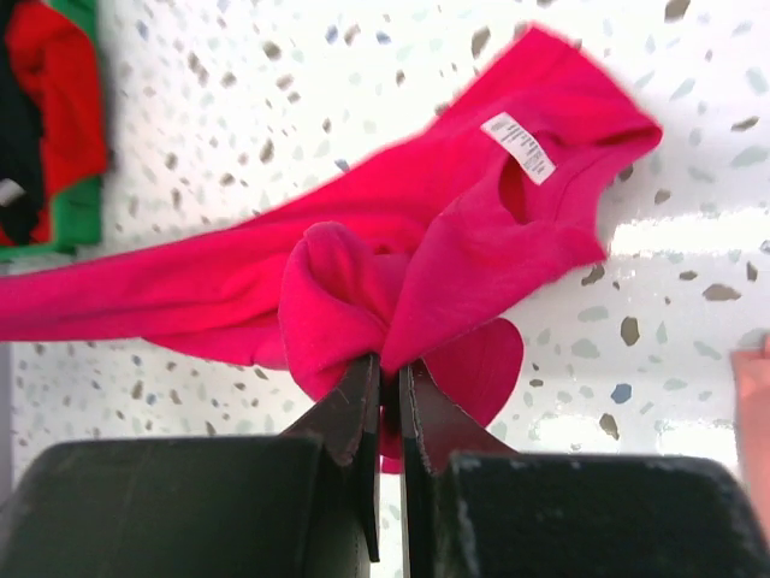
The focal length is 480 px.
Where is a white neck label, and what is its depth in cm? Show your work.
Position in the image: (517, 145)
Edge pixels: (492, 118), (549, 176)
Apparent size = √((549 - 492)² + (176 - 118)²) = 81 px
Real size ≈ 5.7 cm
Depth = focal length · real size / apparent size = 480 · 5.7 / 81 = 33.8 cm
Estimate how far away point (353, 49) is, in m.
0.437
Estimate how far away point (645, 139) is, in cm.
31.1
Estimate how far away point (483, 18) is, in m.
0.384
